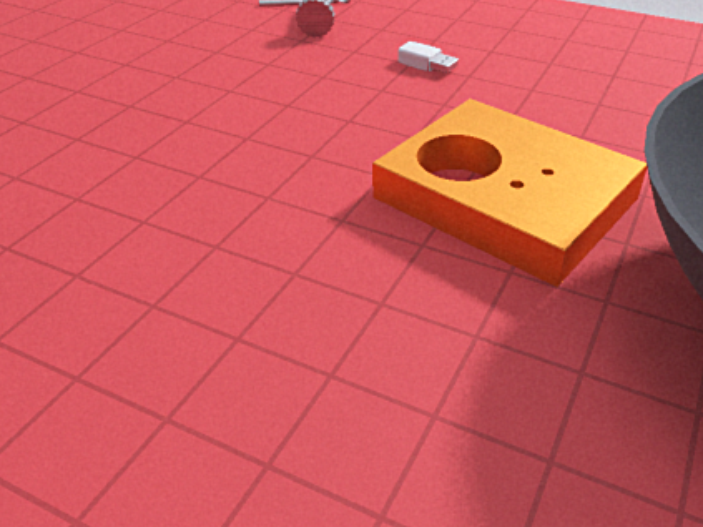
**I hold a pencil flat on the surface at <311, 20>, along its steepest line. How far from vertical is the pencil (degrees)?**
about 0 deg

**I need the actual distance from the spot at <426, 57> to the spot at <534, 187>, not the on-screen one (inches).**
about 6 inches

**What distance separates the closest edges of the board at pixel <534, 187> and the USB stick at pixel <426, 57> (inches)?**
about 2 inches

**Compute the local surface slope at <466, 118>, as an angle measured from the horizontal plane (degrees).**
about 0 deg

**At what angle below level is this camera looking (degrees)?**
about 41 deg

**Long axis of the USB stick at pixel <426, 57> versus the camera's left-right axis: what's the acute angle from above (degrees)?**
about 37 deg

